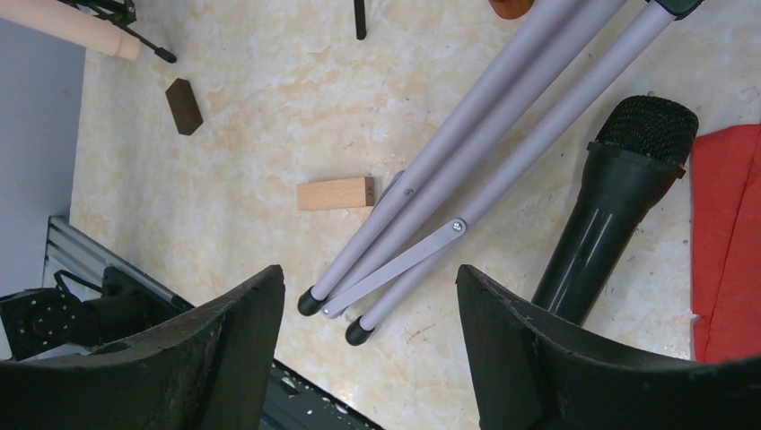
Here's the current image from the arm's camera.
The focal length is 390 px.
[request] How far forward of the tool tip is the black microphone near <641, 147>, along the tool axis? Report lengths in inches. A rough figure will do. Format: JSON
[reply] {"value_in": 3}
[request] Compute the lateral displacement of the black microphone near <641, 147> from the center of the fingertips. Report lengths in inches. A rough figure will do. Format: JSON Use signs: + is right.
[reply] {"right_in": 5}
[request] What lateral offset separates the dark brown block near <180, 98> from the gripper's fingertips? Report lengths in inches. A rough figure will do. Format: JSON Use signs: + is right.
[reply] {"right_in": -9}
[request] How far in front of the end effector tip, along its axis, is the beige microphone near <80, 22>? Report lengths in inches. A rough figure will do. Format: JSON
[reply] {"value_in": 12}
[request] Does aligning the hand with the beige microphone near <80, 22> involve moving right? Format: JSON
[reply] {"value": false}
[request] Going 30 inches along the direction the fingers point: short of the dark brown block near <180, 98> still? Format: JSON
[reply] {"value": false}
